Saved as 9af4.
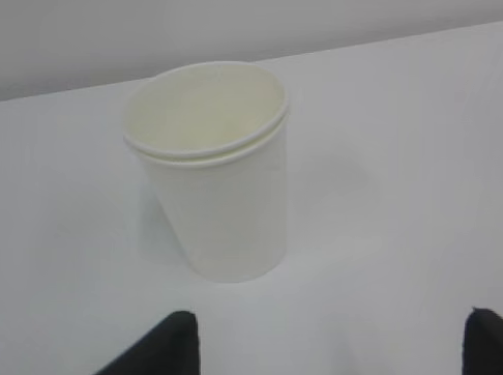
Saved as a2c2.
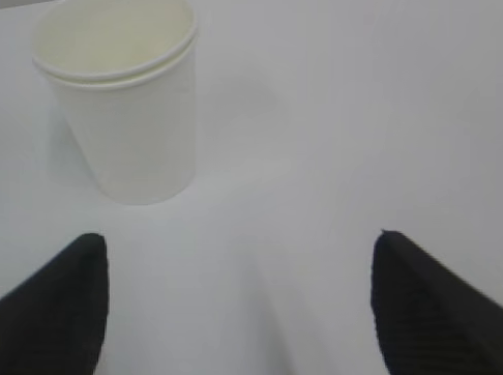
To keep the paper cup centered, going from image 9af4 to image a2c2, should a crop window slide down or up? Up
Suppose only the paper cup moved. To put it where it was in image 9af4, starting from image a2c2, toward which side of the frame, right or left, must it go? Right
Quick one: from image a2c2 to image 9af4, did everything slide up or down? Down
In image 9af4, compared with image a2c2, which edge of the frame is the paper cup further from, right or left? Left
